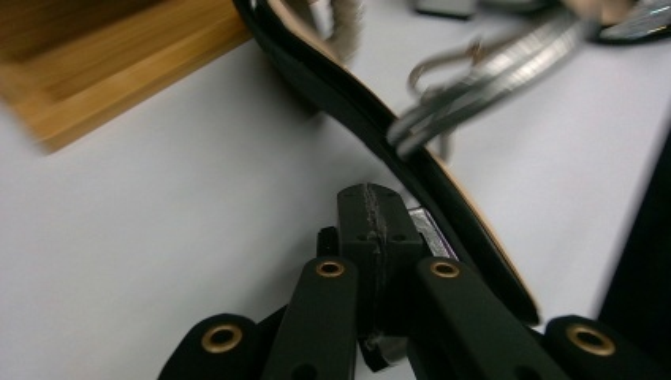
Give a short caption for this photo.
Robot gripper working at a tabletop
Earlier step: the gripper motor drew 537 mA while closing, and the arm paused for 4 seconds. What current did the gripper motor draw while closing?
537 mA
How far is the point at <475, 87> from where the picture was taken?
3.7 in
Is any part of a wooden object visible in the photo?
Yes, part of a wooden object is visible.
What is the direct line distance between the point at <475, 87> and the black sole at <442, 197>?
1.2 in
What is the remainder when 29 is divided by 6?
The remainder is 5.
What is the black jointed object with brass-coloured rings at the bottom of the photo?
It is the robot's gripper.
